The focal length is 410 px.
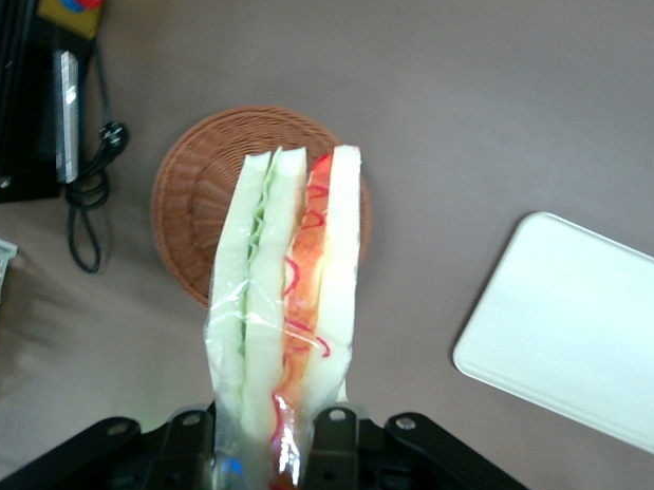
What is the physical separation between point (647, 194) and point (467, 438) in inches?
17.46

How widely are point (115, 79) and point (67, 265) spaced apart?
0.29 meters

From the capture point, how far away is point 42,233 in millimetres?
632

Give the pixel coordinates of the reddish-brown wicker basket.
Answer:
(194,205)

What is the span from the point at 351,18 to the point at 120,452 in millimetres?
568

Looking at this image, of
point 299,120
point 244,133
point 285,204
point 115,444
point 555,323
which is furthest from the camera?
point 555,323

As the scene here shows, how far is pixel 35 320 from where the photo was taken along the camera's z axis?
26.10 inches

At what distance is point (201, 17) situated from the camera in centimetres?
55.3

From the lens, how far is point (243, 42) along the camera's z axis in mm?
555

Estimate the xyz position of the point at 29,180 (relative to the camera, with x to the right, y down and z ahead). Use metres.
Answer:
(-0.385, -0.084, 0.529)

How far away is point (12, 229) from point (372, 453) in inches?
28.76

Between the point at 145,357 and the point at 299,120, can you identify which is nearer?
the point at 299,120

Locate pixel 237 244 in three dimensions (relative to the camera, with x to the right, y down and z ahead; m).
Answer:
(-0.032, 0.000, 0.147)

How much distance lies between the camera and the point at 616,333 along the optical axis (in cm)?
59.2

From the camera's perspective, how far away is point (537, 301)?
59.1 cm

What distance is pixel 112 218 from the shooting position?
0.62 metres

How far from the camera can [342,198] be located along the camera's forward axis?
153 mm

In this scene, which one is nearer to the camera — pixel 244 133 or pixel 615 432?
pixel 244 133

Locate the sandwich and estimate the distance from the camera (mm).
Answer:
(290, 296), 133 mm

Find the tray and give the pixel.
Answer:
[571, 327]
